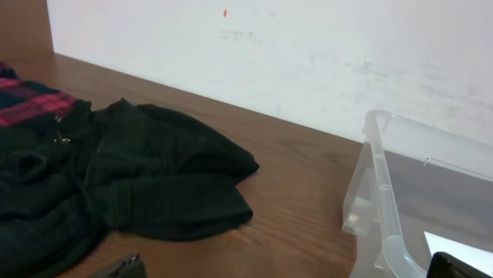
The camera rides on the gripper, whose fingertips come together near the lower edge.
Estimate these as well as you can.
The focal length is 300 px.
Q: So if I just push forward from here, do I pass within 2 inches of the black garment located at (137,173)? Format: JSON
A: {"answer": false}
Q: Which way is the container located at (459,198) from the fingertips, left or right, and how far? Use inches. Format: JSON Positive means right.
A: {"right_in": 9.5}
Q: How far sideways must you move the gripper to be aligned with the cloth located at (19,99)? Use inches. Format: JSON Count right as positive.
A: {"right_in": -12.8}
